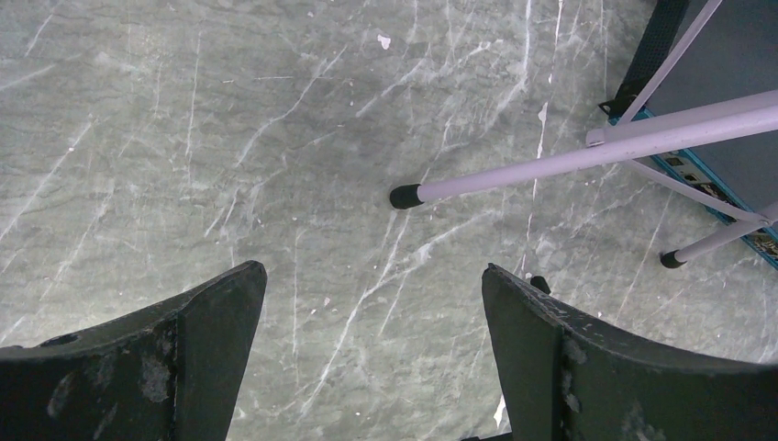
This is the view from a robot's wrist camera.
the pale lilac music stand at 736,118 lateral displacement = right: 19.2 centimetres
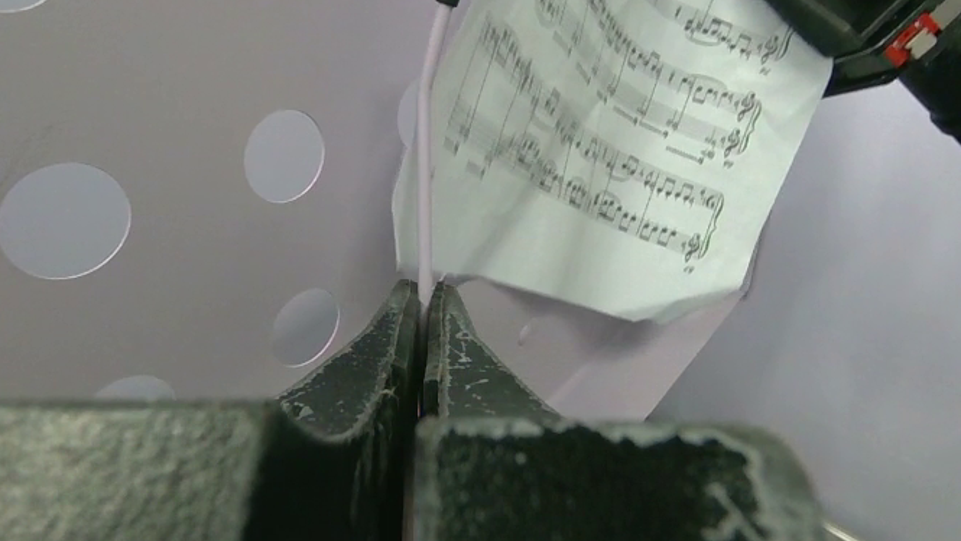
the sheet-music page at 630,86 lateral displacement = right: 7.0 centimetres
